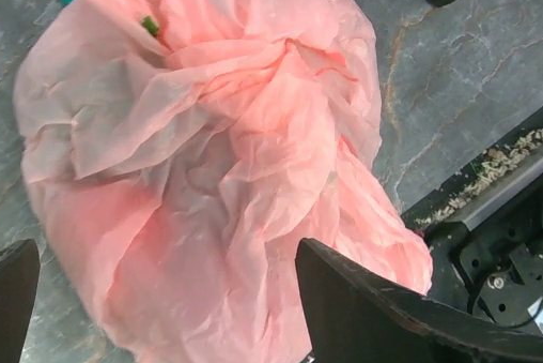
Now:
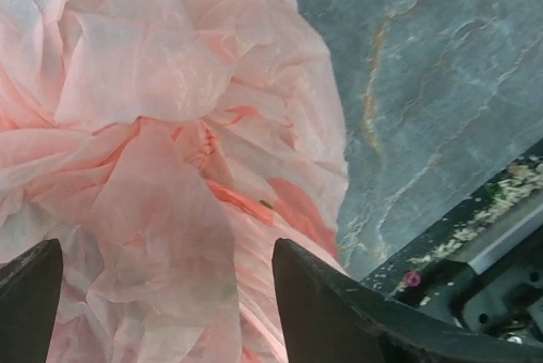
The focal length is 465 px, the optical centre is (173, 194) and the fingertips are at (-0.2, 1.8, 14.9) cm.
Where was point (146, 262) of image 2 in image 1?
[284, 144]
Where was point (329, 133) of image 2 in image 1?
[374, 96]
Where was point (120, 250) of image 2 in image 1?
[264, 136]
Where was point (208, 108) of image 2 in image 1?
[332, 44]
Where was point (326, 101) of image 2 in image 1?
[373, 72]
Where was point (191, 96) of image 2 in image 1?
[322, 32]
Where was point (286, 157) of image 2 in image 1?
[345, 110]
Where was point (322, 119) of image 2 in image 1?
[370, 84]
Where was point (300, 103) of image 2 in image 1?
[359, 70]
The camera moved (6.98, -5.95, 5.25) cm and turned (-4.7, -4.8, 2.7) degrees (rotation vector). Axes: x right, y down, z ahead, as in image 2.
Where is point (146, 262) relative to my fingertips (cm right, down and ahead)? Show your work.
In image 1: (284, 144)
Lens distortion: small
Without the rotation = (284, 144) rotated by (4.7, 4.8, -2.7) degrees = (324, 97)
Parallax in x = 324 - 146 = 178 px
Pixels from centre = 324 - 173 = 151 px
Depth = (focal length * move right - pixels from centre * move ahead) / parallax = (465 * 6.98 - 151 * 5.25) / 178 = (3245.7 - 792.75) / 178 = 2452.95 / 178 = 13.8 cm
Right of the camera = (x - centre x) * depth / focal length = (146 - 173) * 13.8 / 465 = -0.8 cm
Down from the camera = (y - centre y) * depth / focal length = (262 - 194) * 13.8 / 465 = 2.0 cm
Offset = (right, down, depth) - fingertips = (-0.8, 2.0, 13.8) - (-0.2, 1.8, 14.9) = (-0.6, 0.2, -1.1) cm
Between the fingers? yes
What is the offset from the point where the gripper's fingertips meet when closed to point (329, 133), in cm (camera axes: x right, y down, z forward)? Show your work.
In image 1: (374, 96)
Lens distortion: small
Without the rotation = (374, 96) rotated by (4.7, 4.8, -2.7) degrees = (421, 39)
Parallax in y = 39 - 133 = -94 px
Pixels from centre = 39 - 194 = -155 px
Depth = (focal length * move down - pixels from centre * move ahead) / parallax = (465 * (-5.95) - (-155) * 5.25) / (-94) = (-2766.75 - (-813.75)) / (-94) = -1953 / (-94) = 20.8 cm
Right of the camera = (x - centre x) * depth / focal length = (329 - 173) * 20.8 / 465 = 7.0 cm
Down from the camera = (y - centre y) * depth / focal length = (133 - 194) * 20.8 / 465 = -2.7 cm
Offset = (right, down, depth) - fingertips = (7.0, -2.7, 20.8) - (-0.2, 1.8, 14.9) = (7.2, -4.5, 5.9) cm
Between the fingers? no
